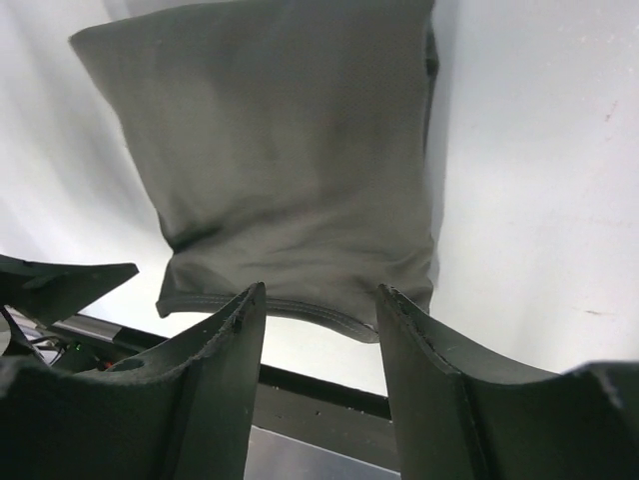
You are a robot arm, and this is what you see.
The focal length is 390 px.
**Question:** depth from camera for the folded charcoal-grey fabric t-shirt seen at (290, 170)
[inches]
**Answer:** 7.2 inches.

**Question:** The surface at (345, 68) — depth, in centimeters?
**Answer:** 14.9 centimeters.

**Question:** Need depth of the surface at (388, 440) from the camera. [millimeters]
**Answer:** 433 millimeters.

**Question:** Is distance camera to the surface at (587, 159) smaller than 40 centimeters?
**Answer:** Yes.

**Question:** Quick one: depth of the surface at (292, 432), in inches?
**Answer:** 20.4 inches.

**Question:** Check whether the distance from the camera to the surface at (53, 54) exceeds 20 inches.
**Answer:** No.

